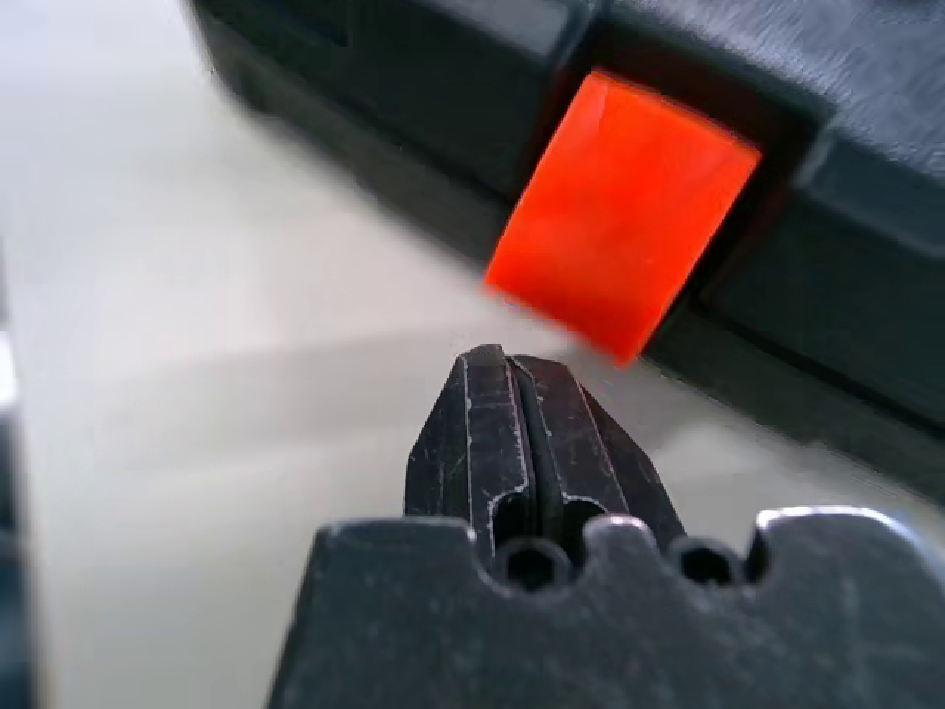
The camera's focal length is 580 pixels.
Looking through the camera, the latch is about 3.4 inches away.
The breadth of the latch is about 1.1 inches.
